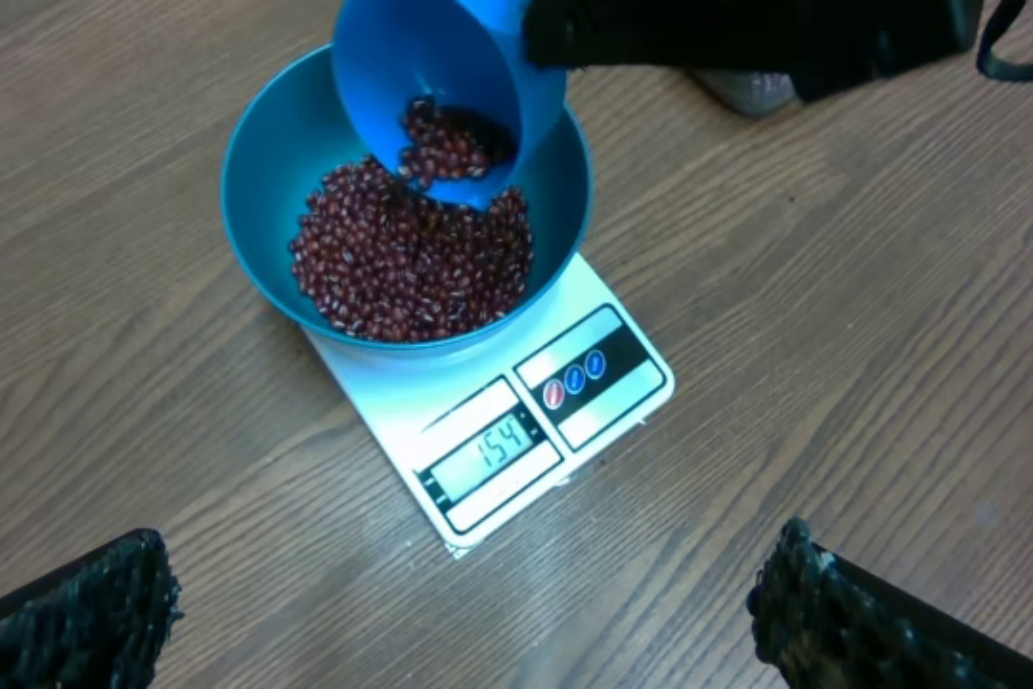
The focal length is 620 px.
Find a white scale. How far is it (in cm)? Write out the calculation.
Position in the image: (494, 414)
Edge pixels: (383, 446), (609, 291)
Size in pixels = sqrt((609 - 383)^2 + (446 - 291)^2) = 274 px
Real size ≈ 15.0 cm
Distance = focal length * real size / size in pixels = 620 * 15.0 / 274 = 33.9 cm
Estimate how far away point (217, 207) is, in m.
0.388
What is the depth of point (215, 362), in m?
0.353
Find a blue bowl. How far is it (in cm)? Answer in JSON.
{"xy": [293, 142], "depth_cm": 31.7}
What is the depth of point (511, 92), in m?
0.221
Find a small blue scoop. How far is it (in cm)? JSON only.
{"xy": [439, 48], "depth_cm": 23.4}
